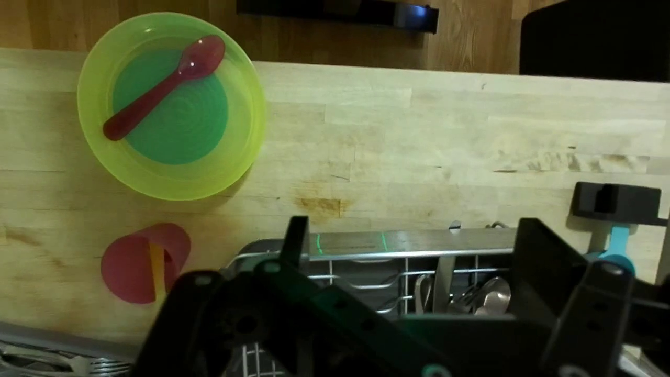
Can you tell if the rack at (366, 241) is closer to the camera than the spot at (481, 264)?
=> yes
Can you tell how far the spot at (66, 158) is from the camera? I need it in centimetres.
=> 46 centimetres
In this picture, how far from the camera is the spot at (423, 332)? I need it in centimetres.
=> 9 centimetres
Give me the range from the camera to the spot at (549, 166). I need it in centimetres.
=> 49 centimetres
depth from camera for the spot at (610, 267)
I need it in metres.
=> 0.11 metres
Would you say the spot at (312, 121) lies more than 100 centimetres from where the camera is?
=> no
